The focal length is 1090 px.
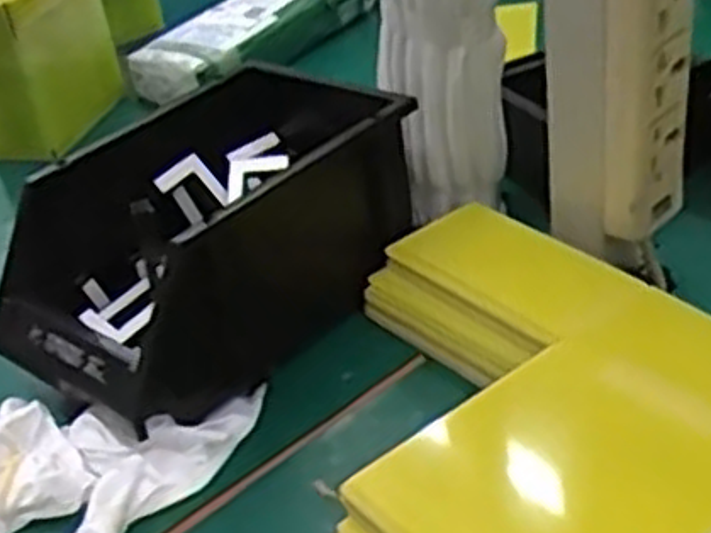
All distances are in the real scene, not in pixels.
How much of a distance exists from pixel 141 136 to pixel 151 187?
3.2 cm

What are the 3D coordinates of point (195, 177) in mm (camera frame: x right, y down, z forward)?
(-105, -58, 719)

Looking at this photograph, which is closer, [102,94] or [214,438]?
[214,438]

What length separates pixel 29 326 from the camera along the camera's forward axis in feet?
2.07

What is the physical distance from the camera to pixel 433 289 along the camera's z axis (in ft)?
2.19

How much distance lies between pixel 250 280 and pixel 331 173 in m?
0.08

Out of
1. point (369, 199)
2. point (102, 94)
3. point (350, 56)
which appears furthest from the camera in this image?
point (350, 56)

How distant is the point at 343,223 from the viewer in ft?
2.16

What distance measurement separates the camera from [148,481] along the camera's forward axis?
22.51 inches

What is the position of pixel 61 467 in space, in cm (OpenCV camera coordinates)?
(-15.7, 10.8, 57.1)

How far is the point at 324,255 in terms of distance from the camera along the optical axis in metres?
0.66

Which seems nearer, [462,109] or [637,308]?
[637,308]

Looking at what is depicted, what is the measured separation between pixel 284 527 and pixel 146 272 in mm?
209

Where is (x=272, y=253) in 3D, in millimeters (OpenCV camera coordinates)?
(-48, -7, 629)

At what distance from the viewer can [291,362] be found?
2.170 ft

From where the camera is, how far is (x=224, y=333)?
0.63 m

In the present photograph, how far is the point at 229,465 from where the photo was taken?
1.950ft

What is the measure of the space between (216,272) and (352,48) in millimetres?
553

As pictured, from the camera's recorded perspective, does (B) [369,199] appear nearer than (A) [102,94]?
Yes

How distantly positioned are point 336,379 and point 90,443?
149 millimetres

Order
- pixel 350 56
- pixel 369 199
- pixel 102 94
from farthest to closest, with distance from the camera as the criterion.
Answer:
pixel 350 56, pixel 102 94, pixel 369 199

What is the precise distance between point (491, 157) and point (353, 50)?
0.43 m

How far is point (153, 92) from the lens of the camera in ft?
3.27
